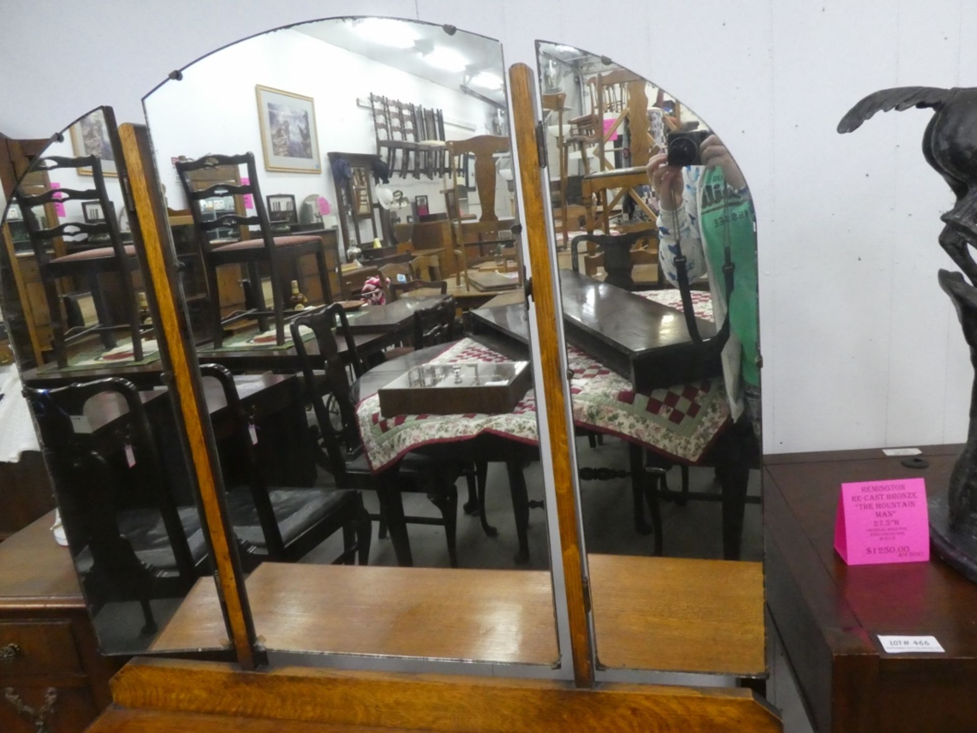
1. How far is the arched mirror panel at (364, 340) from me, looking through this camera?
99.1 cm
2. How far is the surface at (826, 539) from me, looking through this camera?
102.6 cm
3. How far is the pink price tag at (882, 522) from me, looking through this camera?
96.5 cm
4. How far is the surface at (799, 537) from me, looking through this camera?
103.4 cm
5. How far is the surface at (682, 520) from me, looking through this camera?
95.9 cm
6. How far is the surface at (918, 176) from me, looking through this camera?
111.0 cm
